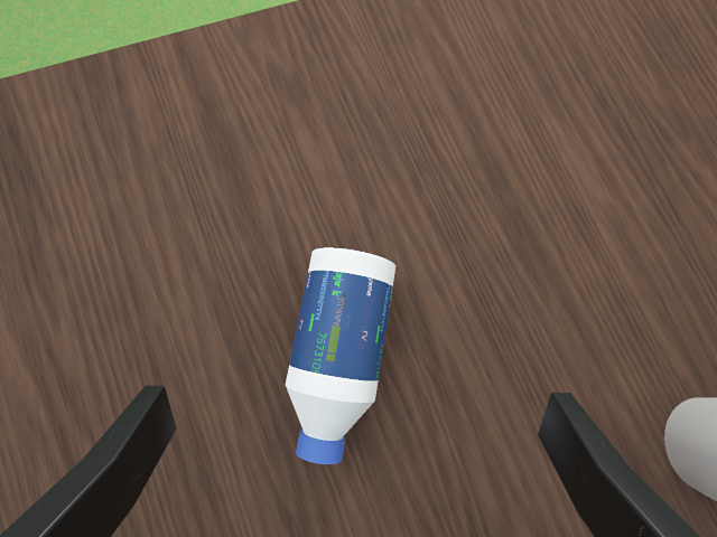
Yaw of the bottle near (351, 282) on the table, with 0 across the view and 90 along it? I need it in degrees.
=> 80 degrees
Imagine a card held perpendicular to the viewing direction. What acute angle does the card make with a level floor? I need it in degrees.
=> 12 degrees
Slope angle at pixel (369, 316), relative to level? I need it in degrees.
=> 29 degrees
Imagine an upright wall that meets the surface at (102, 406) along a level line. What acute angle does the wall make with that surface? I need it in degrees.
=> 90 degrees
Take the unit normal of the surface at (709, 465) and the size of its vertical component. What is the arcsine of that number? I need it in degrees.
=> 5 degrees
